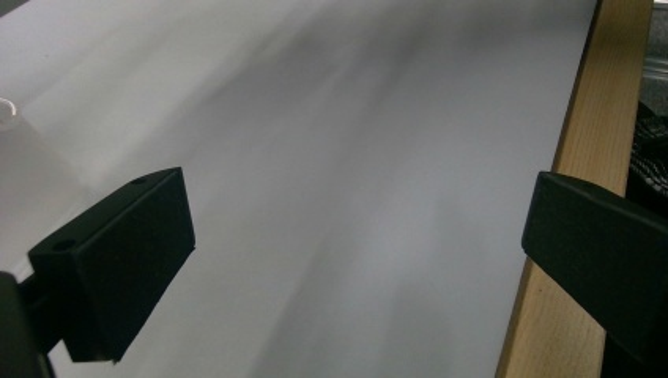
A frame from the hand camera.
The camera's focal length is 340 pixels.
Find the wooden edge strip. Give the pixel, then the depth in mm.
(x=593, y=136), 161 mm
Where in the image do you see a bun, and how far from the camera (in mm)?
Not in frame
